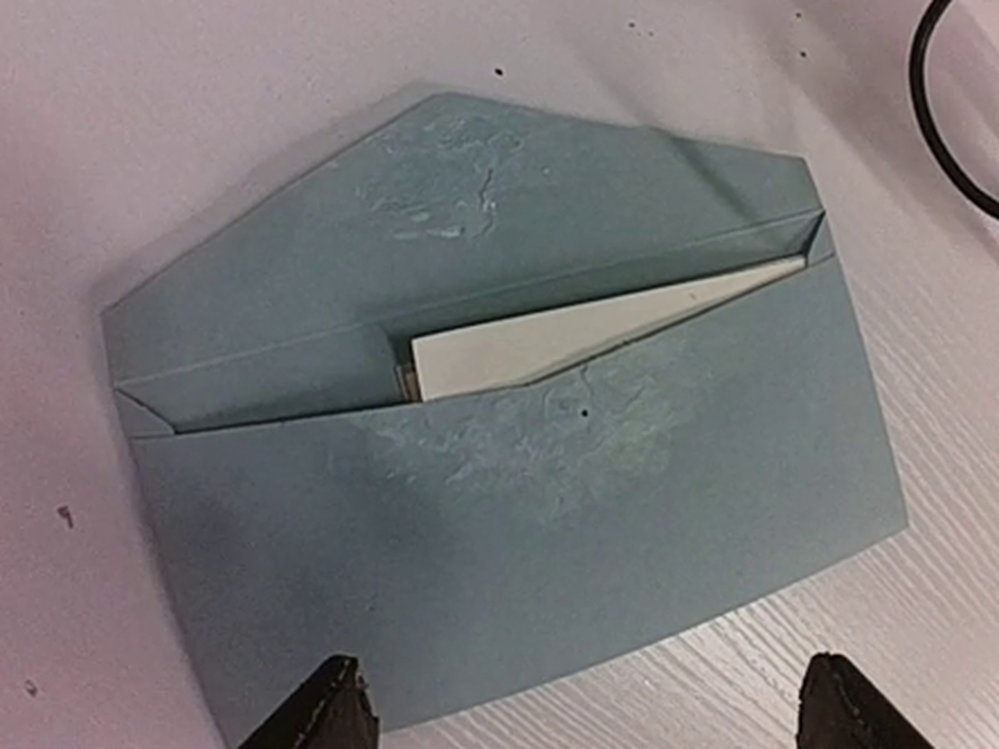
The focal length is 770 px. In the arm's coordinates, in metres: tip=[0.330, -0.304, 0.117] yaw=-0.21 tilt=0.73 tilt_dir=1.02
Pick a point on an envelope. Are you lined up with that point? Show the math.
Envelope: pixel (487, 543)
Where the gripper would land if lowered straight down: (476, 589)
Error right in the picture ≈ 0.002 m
Error up in the picture ≈ 0.013 m
Picture right, in the arm's axes = (cos(yaw), sin(yaw)) = (cos(-0.21), sin(-0.21)) = (0.978, -0.208)
Picture up, in the arm's axes = (-sin(yaw), cos(yaw)) = (0.208, 0.978)
Move = error right · picture right + error up · picture up = 0.002 · (0.978, -0.208) + 0.013 · (0.208, 0.978) = (0.005, 0.012) m
Goal = tip + move = (0.330, -0.304) + (0.005, 0.012) = (0.335, -0.292) m
Length of the move = √(0.005² + 0.012²) = 0.013 m
Lined up (within 0.02 m)? 0.013 < 0.02, so yes
